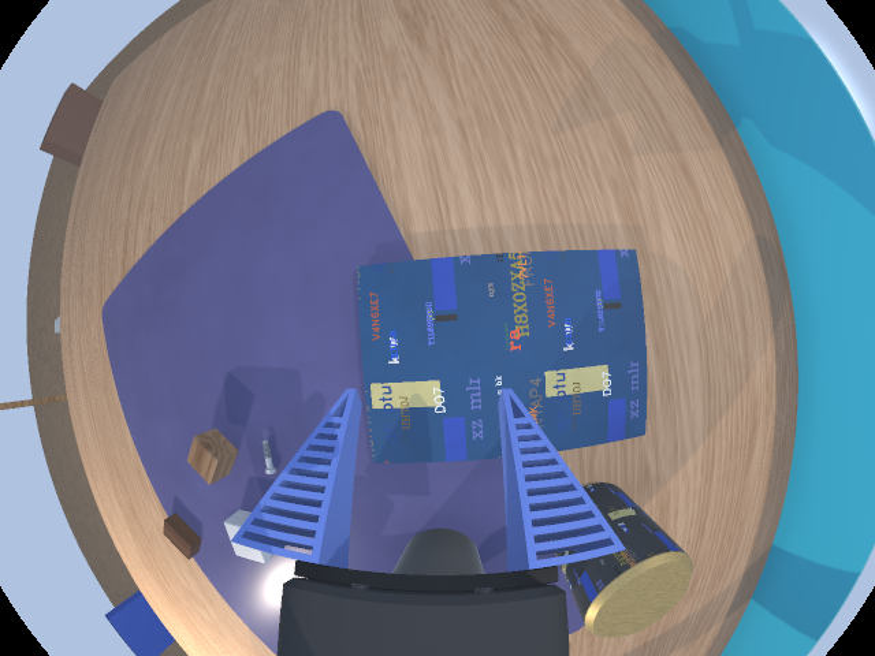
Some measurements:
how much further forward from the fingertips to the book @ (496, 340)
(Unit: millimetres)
Approx. 70 mm.
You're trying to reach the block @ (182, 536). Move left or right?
Left.
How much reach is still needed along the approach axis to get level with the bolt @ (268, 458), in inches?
Approx. 0.3 in.
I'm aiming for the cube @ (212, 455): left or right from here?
Left.
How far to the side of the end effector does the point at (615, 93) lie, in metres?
Right: 0.179 m.
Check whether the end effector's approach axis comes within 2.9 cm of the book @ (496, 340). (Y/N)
N.
